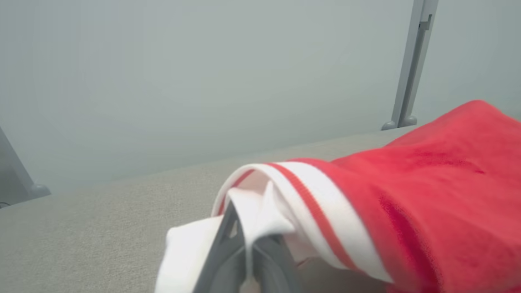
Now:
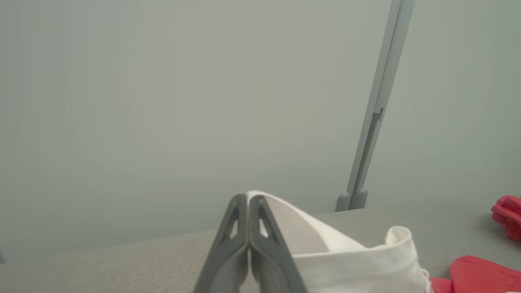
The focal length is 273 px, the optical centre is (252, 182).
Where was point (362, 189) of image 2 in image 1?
[410, 116]
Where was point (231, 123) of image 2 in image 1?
[254, 49]
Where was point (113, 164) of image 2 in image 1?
[141, 106]
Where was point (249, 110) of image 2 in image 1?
[272, 32]
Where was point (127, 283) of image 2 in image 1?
[151, 197]
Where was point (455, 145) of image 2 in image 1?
out of view
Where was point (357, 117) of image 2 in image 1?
[399, 29]
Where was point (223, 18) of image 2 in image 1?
out of view
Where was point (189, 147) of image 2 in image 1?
[213, 81]
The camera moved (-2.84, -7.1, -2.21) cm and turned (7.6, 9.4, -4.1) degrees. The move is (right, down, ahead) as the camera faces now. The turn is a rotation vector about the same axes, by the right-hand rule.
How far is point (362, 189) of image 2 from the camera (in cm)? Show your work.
Same point in image 1: (410, 116)
Lens distortion: small
Without the rotation = (410, 116) rotated by (-7.6, -9.4, 4.1) degrees = (355, 166)
Parallax in y = 166 − 189 = -23 px
Pixels from centre = 166 − 182 = -16 px
Depth = (focal length × move down − pixels from centre × move ahead) / parallax = (273 × (-7.1) − (-16) × (-2.21)) / (-23) = (-1938.3 − 35.36) / (-23) = -1973.66 / (-23) = 85.8 cm
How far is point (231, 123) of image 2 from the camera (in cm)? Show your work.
Same point in image 1: (254, 49)
Lens distortion: small
Without the rotation = (254, 49) rotated by (-7.6, -9.4, 4.1) degrees = (218, 89)
Parallax in y = 89 − 123 = -34 px
Pixels from centre = 89 − 182 = -93 px
Depth = (focal length × move down − pixels from centre × move ahead) / parallax = (273 × (-7.1) − (-93) × (-2.21)) / (-34) = (-1938.3 − 205.53) / (-34) = -2143.83 / (-34) = 63.1 cm
